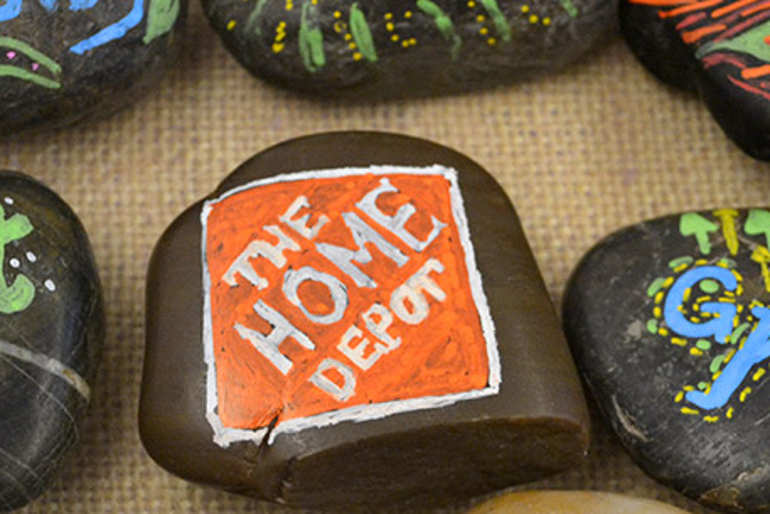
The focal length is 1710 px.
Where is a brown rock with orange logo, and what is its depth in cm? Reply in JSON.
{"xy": [354, 332], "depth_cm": 31.6}
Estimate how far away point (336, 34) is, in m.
0.350
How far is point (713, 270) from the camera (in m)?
0.332
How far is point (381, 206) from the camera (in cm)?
32.7
